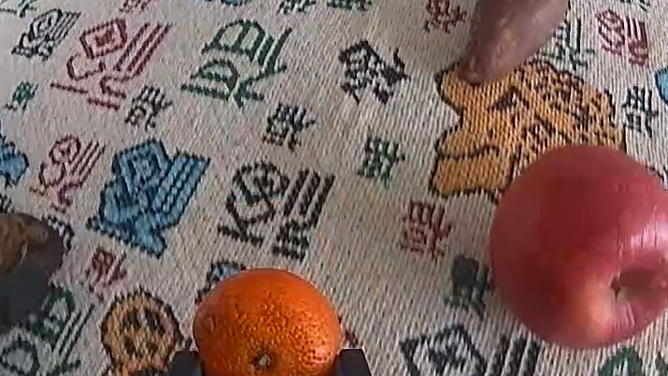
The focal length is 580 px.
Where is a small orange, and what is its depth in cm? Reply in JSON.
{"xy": [268, 335], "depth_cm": 11.5}
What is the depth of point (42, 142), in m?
0.265
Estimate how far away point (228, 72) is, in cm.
26.9
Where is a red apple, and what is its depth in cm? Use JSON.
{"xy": [590, 233], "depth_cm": 14.4}
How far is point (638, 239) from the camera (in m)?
0.141
